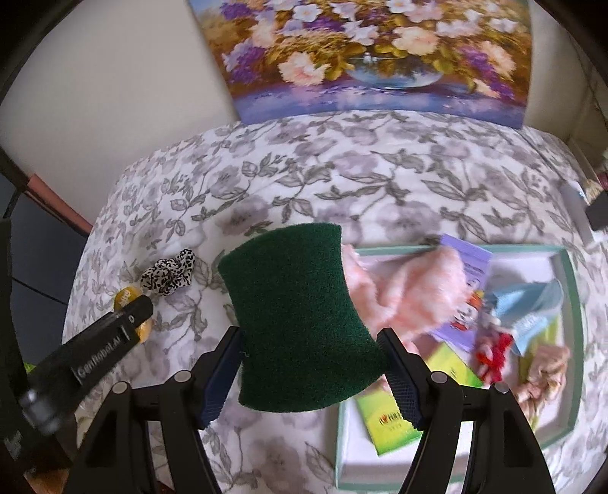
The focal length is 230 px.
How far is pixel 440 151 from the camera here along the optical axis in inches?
10.87

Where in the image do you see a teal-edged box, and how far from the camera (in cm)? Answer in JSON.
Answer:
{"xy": [399, 249], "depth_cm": 21.1}

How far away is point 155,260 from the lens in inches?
12.13

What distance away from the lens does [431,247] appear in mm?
204

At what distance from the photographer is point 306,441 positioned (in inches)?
7.33

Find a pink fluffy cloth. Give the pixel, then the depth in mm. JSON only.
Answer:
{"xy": [410, 289], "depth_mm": 177}

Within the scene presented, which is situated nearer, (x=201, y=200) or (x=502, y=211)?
(x=502, y=211)

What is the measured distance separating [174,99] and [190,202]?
0.330 metres

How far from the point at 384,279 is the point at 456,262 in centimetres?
7.8

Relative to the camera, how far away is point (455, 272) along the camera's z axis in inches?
6.47

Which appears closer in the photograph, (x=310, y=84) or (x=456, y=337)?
(x=456, y=337)

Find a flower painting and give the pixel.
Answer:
[380,57]

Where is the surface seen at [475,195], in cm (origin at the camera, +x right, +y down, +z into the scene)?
(22.1, -9.5, 23.9)

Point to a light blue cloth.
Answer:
(528,300)

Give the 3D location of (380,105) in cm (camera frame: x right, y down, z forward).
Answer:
(13.1, -29.5, 33.6)

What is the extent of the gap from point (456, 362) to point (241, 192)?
0.347 metres

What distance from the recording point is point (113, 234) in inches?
16.18

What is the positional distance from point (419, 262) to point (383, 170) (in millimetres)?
149

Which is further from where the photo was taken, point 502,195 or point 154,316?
point 154,316

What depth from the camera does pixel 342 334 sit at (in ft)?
0.330

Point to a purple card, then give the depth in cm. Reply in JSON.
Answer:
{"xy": [471, 262], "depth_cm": 18.3}

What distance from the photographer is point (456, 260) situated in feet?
0.554
